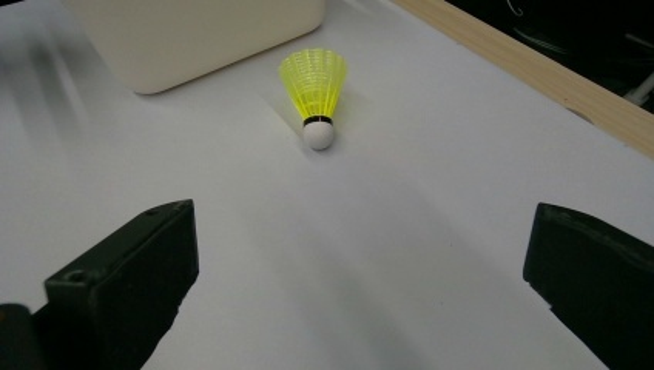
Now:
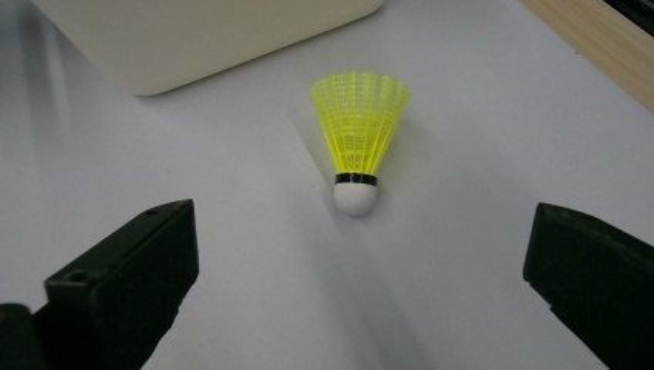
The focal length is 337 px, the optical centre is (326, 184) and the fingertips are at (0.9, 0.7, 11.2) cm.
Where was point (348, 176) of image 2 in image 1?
[311, 119]
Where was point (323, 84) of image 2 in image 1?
[287, 61]
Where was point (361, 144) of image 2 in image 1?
[318, 96]
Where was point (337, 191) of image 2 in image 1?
[304, 132]
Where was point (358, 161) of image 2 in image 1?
[317, 108]
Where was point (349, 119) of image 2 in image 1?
[308, 80]
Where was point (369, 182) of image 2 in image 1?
[327, 121]
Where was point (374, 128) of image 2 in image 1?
[325, 85]
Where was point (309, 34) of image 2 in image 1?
[271, 44]
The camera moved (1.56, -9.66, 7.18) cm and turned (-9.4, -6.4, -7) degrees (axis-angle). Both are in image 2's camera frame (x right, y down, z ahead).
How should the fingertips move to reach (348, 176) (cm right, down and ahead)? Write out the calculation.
Same point in image 1: (311, 119)
Lens distortion: small
Without the rotation = (311, 119) rotated by (9.4, 6.4, 7) degrees = (361, 60)
Parallax in y = 60 − 176 = -116 px
Pixels from centre = 60 − 184 = -124 px
Depth = (focal length × move down − pixels from centre × move ahead) / parallax = (337 × (-9.66) − (-124) × 7.18) / (-116) = (-3255.42 − (-890.32)) / (-116) = -2365.1 / (-116) = 20.4 cm
Right of the camera = (x − centre x) × depth / focal length = (348 − 326) × 20.4 / 337 = 1.3 cm
Down from the camera = (y − centre y) × depth / focal length = (176 − 184) × 20.4 / 337 = -0.5 cm
Offset = (right, down, depth) − fingertips = (1.3, -0.5, 20.4) − (0.9, 0.7, 11.2) = (0.4, -1.2, 9.2) cm
Between the fingers? no
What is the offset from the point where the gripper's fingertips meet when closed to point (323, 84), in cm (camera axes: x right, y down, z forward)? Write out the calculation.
Same point in image 1: (287, 61)
Lens distortion: small
Without the rotation = (287, 61) rotated by (9.4, 6.4, 7) degrees = (343, -7)
Parallax in y = -7 − 84 = -91 px
Pixels from centre = -7 − 184 = -191 px
Depth = (focal length × move down − pixels from centre × move ahead) / parallax = (337 × (-9.66) − (-191) × 7.18) / (-91) = (-3255.42 − (-1371.38)) / (-91) = -1884.04 / (-91) = 20.7 cm
Right of the camera = (x − centre x) × depth / focal length = (323 − 326) × 20.7 / 337 = -0.2 cm
Down from the camera = (y − centre y) × depth / focal length = (84 − 184) × 20.7 / 337 = -6.1 cm
Offset = (right, down, depth) − fingertips = (-0.2, -6.1, 20.7) − (0.9, 0.7, 11.2) = (-1.1, -6.8, 9.5) cm
Between the fingers? no
